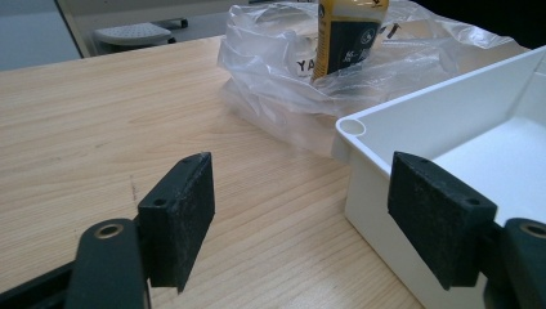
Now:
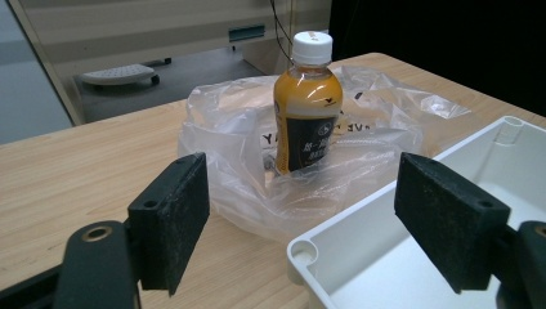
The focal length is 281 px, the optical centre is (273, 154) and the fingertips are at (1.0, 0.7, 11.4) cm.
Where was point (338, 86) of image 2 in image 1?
out of view
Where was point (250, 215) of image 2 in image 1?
[295, 101]
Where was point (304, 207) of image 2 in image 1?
[350, 94]
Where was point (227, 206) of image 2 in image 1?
[272, 97]
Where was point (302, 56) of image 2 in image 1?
out of view
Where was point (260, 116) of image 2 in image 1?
[297, 41]
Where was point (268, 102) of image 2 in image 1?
[303, 29]
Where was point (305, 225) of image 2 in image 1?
[352, 109]
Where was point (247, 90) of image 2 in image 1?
[283, 19]
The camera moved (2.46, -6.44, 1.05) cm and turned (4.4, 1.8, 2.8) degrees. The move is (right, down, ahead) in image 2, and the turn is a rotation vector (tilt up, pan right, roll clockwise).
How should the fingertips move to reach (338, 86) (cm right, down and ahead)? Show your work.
In image 1: out of view, so can't triangulate
Depth ≈ 22.3 cm
Right of the camera = (x - centre x) · depth / focal length = (338 - 273) · 22.3 / 281 = 5.2 cm
Down from the camera = (y - centre y) · depth / focal length = (86 - 154) · 22.3 / 281 = -5.4 cm
From the fingertips = (right, down, depth) - fingertips = (5.2, -5.4, 22.3) - (1.0, 0.7, 11.4) = (4.2, -6.1, 10.9) cm
If I closed now, would that point be between the fingertips? no
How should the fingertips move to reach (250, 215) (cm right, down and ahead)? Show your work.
In image 1: (295, 101)
Lens distortion: small
With the camera's turn undone = (295, 101) rotated by (-4.4, -1.8, -2.8) degrees = (284, 122)
Disparity in y = 122 - 215 = -93 px
Pixels from centre = 122 - 154 = -32 px
Depth = (focal length · move down - pixels from centre · move ahead) / disparity = (281 · (-6.44) - (-32) · 1.05) / (-93) = (-1809.64 - (-33.6)) / (-93) = -1776.04 / (-93) = 19.1 cm
Right of the camera = (x - centre x) · depth / focal length = (250 - 273) · 19.1 / 281 = -1.6 cm
Down from the camera = (y - centre y) · depth / focal length = (215 - 154) · 19.1 / 281 = 4.1 cm
From the fingertips = (right, down, depth) - fingertips = (-1.6, 4.1, 19.1) - (1.0, 0.7, 11.4) = (-2.6, 3.4, 7.7) cm
If I closed now, would that point be between the fingertips? no
